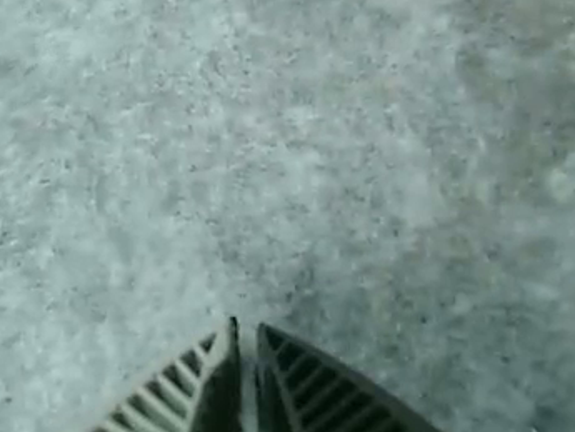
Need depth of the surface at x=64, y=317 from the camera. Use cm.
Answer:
About 15.9 cm from the camera.
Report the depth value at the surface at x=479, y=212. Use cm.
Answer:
The camera is 15.4 cm from the surface at x=479, y=212.
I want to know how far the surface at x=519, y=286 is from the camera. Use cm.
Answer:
I'd say 15.0 cm.
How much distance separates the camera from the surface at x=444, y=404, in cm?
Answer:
Roughly 14.8 cm from the viewpoint.
